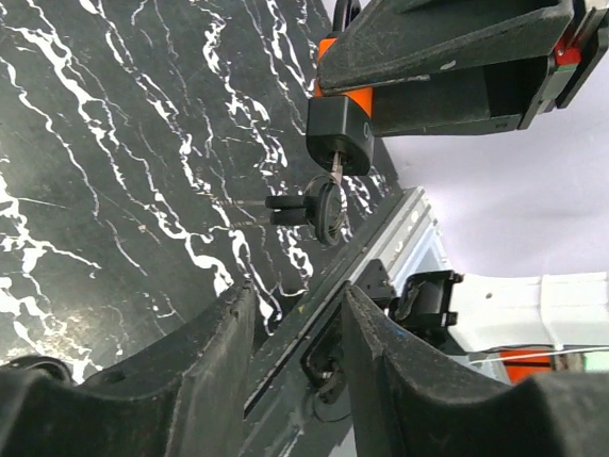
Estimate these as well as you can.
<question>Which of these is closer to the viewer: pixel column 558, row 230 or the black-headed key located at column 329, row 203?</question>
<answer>The black-headed key located at column 329, row 203</answer>
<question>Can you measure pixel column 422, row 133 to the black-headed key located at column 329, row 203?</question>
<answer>6 centimeters</answer>
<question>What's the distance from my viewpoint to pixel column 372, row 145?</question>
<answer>18 centimeters</answer>
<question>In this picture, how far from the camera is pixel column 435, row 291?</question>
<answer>46 centimeters</answer>
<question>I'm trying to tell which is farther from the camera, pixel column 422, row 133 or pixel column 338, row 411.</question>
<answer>Pixel column 338, row 411</answer>
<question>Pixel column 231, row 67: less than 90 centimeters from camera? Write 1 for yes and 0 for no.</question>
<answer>1</answer>
